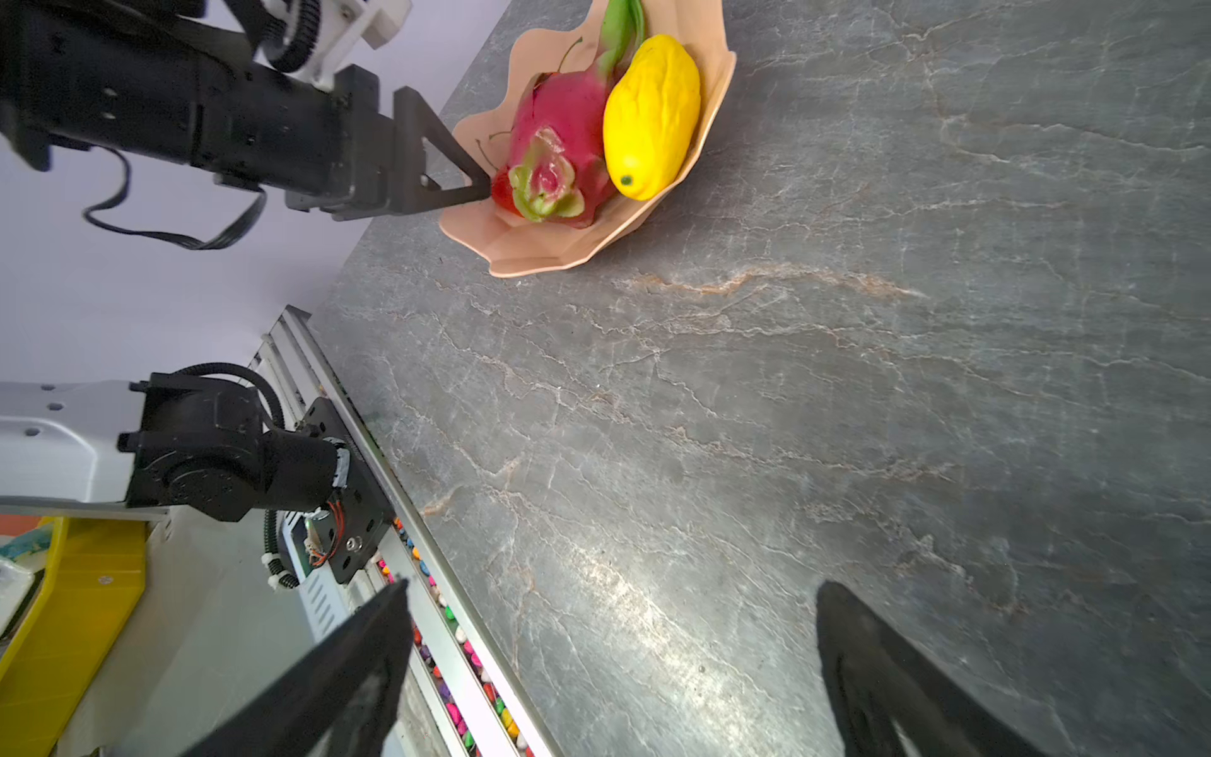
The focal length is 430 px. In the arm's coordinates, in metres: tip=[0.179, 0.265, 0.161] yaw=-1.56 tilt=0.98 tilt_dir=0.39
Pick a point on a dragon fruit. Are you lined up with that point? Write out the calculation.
Dragon fruit: at (552, 182)
Spot straight below the gripper: (750, 583)
Error right in the picture ~ -0.081 m
Error up in the picture ~ 0.227 m
Picture right, in the arm's axes = (cos(yaw), sin(yaw)) = (cos(-1.56), sin(-1.56)) = (0.011, -1.000)
Picture up, in the arm's axes = (-sin(yaw), cos(yaw)) = (1.000, 0.011)
Move = error right * picture right + error up * picture up = -0.081 * (0.011, -1.000) + 0.227 * (1.000, 0.011) = (0.226, 0.083) m
Target = tip + move = (0.179, 0.265) + (0.226, 0.083) = (0.405, 0.348) m
Length of the move = sqrt(0.226**2 + 0.083**2) = 0.241 m
Lined up (within 0.02 m)? 0.241 >= 0.02, so no
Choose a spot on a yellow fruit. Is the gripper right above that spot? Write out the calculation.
Yellow fruit: at (653, 103)
Spot straight below the gripper: (750, 583)
Error right in the picture ~ -0.007 m
Error up in the picture ~ 0.251 m
Picture right, in the arm's axes = (cos(yaw), sin(yaw)) = (cos(-1.56), sin(-1.56)) = (0.011, -1.000)
Picture up, in the arm's axes = (-sin(yaw), cos(yaw)) = (1.000, 0.011)
Move = error right * picture right + error up * picture up = -0.007 * (0.011, -1.000) + 0.251 * (1.000, 0.011) = (0.251, 0.010) m
Target = tip + move = (0.179, 0.265) + (0.251, 0.010) = (0.430, 0.275) m
Length of the move = sqrt(0.251**2 + 0.010**2) = 0.251 m
Lined up (within 0.02 m)? 0.251 >= 0.02, so no
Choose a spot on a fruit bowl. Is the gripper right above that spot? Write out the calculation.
Fruit bowl: at (523, 248)
Spot straight below the gripper: (750, 583)
Error right in the picture ~ -0.141 m
Error up in the picture ~ 0.230 m
Picture right, in the arm's axes = (cos(yaw), sin(yaw)) = (cos(-1.56), sin(-1.56)) = (0.011, -1.000)
Picture up, in the arm's axes = (-sin(yaw), cos(yaw)) = (1.000, 0.011)
Move = error right * picture right + error up * picture up = -0.141 * (0.011, -1.000) + 0.230 * (1.000, 0.011) = (0.228, 0.144) m
Target = tip + move = (0.179, 0.265) + (0.228, 0.144) = (0.407, 0.409) m
Length of the move = sqrt(0.228**2 + 0.144**2) = 0.270 m
Lined up (within 0.02 m)? 0.270 >= 0.02, so no
